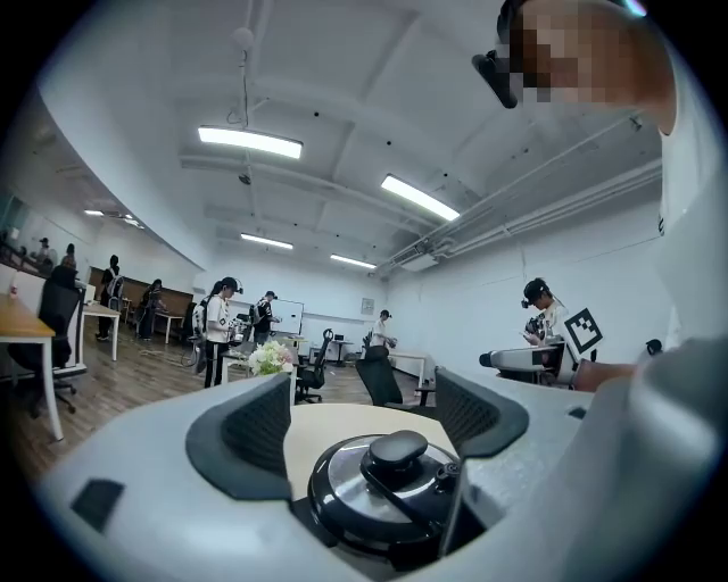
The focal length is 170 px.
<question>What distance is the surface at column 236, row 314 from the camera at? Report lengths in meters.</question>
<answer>4.214 m</answer>
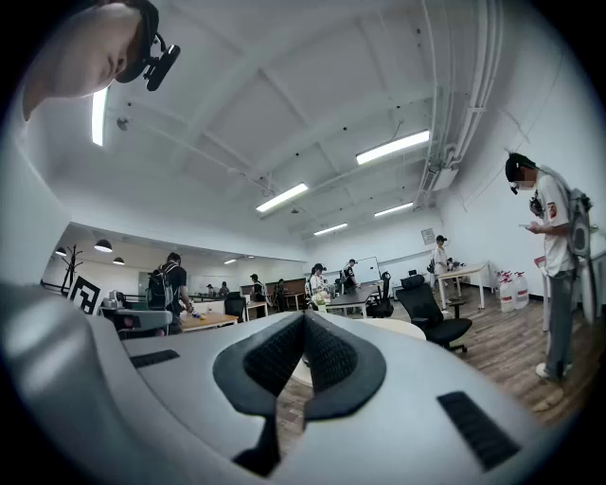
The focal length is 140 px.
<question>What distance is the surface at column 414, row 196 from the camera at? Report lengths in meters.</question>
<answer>4.097 m</answer>
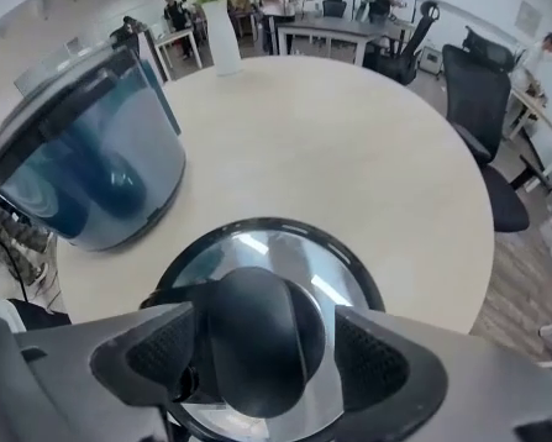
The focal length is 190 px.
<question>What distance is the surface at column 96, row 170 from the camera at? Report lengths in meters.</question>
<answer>0.141 m</answer>
